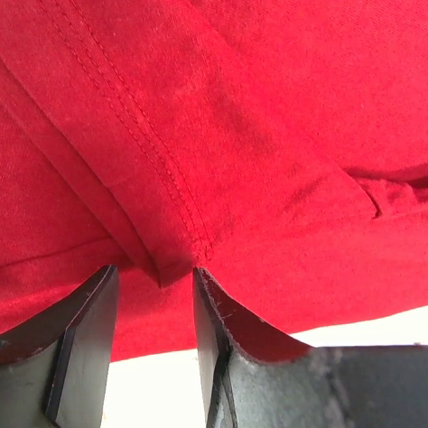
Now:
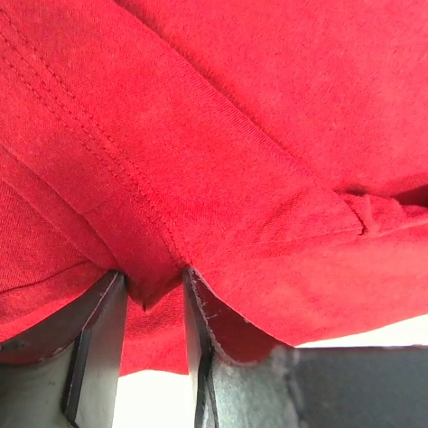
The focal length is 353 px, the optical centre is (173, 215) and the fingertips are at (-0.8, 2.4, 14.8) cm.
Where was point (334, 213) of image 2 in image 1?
[350, 198]
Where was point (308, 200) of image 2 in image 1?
[326, 186]
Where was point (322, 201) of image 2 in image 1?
[340, 186]
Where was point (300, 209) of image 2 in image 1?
[318, 194]
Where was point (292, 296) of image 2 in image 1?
[306, 279]
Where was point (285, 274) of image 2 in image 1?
[301, 257]
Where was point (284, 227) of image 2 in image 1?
[302, 211]
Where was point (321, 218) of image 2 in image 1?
[338, 203]
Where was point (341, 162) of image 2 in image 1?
[360, 147]
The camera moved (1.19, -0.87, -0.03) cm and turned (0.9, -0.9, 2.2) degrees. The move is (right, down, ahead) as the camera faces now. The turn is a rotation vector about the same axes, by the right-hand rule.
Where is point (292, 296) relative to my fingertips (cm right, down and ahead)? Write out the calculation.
Match in image 1: (306, 279)
Lens distortion: small
With the camera's turn undone = (306, 279) rotated by (-0.9, 0.9, -2.2) degrees = (315, 280)
Shift in x = 315 - 292 = 23 px
Pixels from centre = 315 - 173 = 142 px
Depth = (focal length × move right - pixels from centre × move ahead) / shift = (353 × 1.19 - 142 × (-0.03)) / 23 = (420.07 - (-4.26)) / 23 = 424.33 / 23 = 18.4 cm
Right of the camera = (x - centre x) × depth / focal length = (292 - 173) × 18.4 / 353 = 6.2 cm
Down from the camera = (y - centre y) × depth / focal length = (296 - 215) × 18.4 / 353 = 4.2 cm
From the fingertips = (right, down, depth) - fingertips = (6.2, 4.2, 18.4) - (-0.8, 2.4, 14.8) = (7.0, 1.8, 3.6) cm
Is that point where the fingertips would close? no
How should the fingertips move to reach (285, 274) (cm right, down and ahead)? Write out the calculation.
Match in image 1: (301, 257)
Lens distortion: small
With the camera's turn undone = (301, 257) rotated by (-0.9, 0.9, -2.2) degrees = (309, 258)
Shift in x = 309 - 285 = 24 px
Pixels from centre = 309 - 173 = 136 px
Depth = (focal length × move right - pixels from centre × move ahead) / shift = (353 × 1.19 - 136 × (-0.03)) / 24 = (420.07 - (-4.08)) / 24 = 424.15 / 24 = 17.7 cm
Right of the camera = (x - centre x) × depth / focal length = (285 - 173) × 17.7 / 353 = 5.6 cm
Down from the camera = (y - centre y) × depth / focal length = (274 - 215) × 17.7 / 353 = 3.0 cm
From the fingertips = (right, down, depth) - fingertips = (5.6, 3.0, 17.7) - (-0.8, 2.4, 14.8) = (6.4, 0.6, 2.9) cm
Is that point where the fingertips would close? no
